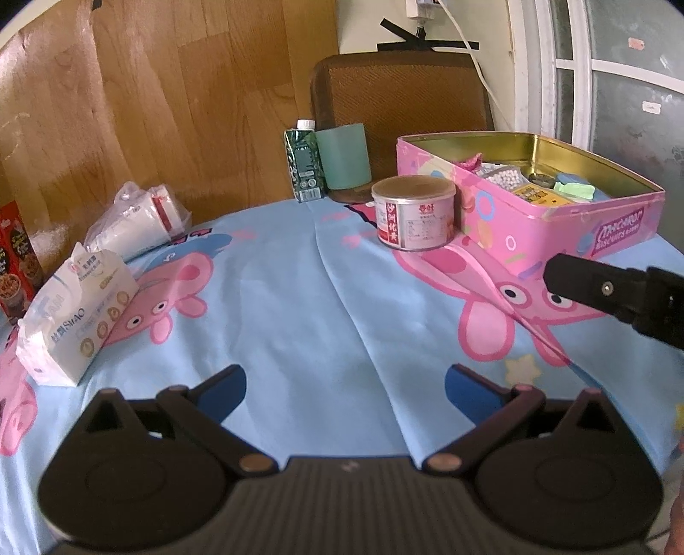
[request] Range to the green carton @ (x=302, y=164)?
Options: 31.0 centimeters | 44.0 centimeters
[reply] 44.0 centimeters
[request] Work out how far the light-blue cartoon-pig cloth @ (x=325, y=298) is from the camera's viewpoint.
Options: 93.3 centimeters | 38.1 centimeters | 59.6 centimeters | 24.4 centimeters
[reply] 24.4 centimeters
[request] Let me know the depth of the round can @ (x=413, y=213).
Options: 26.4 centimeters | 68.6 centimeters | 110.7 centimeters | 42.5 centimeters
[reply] 26.4 centimeters
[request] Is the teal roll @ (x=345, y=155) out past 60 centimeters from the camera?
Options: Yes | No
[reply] No
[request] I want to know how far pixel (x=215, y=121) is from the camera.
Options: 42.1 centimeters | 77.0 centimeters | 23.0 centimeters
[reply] 42.1 centimeters
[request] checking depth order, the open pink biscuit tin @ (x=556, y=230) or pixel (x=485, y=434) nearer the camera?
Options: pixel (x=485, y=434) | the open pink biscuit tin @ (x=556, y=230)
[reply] pixel (x=485, y=434)
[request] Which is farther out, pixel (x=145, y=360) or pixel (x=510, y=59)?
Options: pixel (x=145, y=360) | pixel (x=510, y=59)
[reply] pixel (x=510, y=59)
